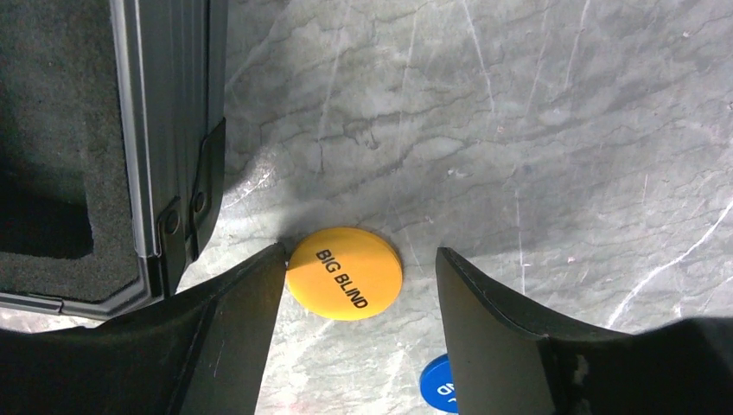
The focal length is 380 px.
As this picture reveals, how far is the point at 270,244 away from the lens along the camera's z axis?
151 mm

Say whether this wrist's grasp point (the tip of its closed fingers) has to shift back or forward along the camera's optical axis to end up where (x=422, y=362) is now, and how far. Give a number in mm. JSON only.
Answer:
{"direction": "forward", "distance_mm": 38}

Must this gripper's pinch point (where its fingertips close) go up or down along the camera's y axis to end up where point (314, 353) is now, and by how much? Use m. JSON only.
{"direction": "down", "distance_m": 0.054}

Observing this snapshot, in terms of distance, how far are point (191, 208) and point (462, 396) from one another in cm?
9.2

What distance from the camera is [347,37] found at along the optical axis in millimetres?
111

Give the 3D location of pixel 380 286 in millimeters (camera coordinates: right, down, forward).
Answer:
(3, 34, 157)

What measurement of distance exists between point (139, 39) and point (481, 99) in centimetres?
9.4

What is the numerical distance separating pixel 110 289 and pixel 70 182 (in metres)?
0.03

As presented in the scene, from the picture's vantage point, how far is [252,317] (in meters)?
0.11

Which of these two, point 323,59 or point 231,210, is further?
point 231,210

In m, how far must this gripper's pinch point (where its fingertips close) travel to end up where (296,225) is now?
0.03

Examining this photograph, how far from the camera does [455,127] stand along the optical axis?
0.12m

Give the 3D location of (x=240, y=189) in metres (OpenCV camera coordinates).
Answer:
(-0.049, -0.006, 0.138)

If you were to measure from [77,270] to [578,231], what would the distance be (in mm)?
163

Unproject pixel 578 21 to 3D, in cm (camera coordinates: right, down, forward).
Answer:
(6.0, -5.4, 10.9)

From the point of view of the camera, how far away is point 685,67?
0.12 metres

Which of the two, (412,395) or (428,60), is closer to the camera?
(428,60)

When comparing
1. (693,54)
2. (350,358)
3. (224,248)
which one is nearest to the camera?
(693,54)

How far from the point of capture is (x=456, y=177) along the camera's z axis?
13.5cm

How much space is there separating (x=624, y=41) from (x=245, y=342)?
0.14 metres

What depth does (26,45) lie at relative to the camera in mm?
84

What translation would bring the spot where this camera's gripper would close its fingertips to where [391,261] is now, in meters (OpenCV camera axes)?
(0.013, 0.004, 0.002)

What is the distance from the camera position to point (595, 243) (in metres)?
0.15

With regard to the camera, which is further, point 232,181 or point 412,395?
point 412,395

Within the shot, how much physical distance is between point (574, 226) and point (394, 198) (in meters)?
0.07

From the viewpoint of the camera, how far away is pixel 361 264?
0.15 meters

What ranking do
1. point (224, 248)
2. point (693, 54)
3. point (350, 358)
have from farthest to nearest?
point (350, 358), point (224, 248), point (693, 54)
